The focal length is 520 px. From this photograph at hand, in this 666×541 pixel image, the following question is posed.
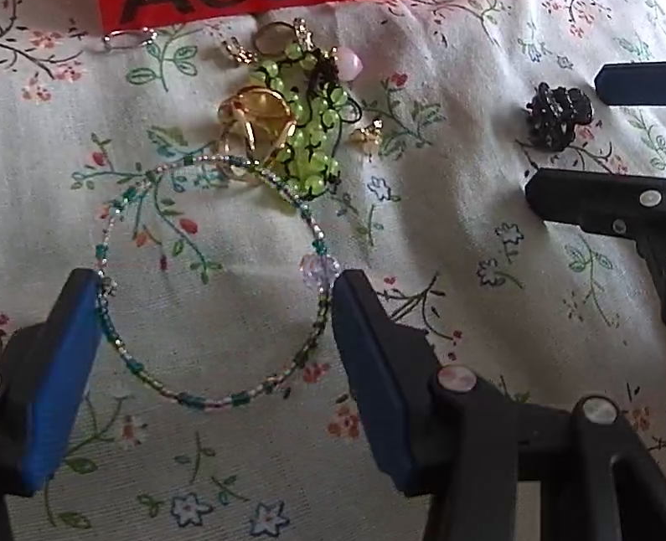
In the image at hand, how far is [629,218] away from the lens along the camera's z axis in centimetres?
13.3

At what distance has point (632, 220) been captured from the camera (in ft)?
0.432

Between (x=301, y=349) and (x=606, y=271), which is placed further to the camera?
(x=606, y=271)

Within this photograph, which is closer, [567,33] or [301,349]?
[301,349]

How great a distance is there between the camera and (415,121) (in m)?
0.170

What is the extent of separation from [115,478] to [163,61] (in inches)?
5.12

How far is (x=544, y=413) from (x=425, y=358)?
0.025 m

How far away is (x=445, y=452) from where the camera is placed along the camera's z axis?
77 mm

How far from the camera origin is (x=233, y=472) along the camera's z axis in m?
0.116

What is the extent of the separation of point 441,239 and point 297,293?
0.049 m

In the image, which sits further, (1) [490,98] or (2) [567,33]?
(2) [567,33]

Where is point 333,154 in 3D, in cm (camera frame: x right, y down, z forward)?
(0.0, -3.6, 16.0)

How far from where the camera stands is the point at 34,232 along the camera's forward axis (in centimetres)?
12.5

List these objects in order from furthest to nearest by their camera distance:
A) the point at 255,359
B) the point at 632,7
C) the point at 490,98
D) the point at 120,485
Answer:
the point at 632,7 → the point at 490,98 → the point at 255,359 → the point at 120,485

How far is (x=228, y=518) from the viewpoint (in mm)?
112

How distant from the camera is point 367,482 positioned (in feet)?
0.405

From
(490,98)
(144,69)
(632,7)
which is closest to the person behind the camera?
(144,69)

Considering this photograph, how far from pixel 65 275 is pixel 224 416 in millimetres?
56

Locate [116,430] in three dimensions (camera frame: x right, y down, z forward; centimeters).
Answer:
(-4.9, 4.1, 11.2)

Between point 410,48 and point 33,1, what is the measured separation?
0.142 m

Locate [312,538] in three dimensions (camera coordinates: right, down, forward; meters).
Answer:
(-0.001, 0.066, 0.115)

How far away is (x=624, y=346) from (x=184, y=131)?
0.158m

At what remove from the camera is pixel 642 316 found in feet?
0.505
